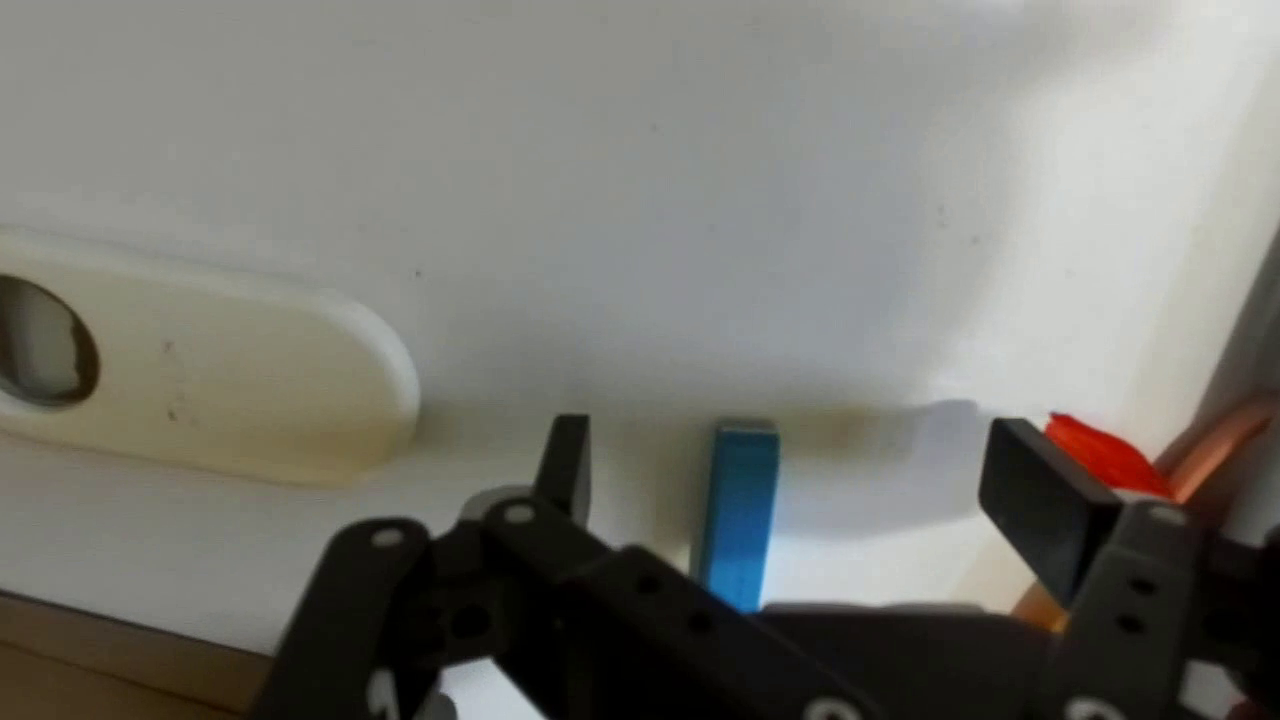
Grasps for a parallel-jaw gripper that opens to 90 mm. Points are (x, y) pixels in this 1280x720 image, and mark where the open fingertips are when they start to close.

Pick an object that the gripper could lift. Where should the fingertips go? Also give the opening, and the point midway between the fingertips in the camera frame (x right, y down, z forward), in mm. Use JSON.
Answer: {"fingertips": [[657, 501], [815, 507]], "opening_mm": 37, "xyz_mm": [22, 33, 172]}

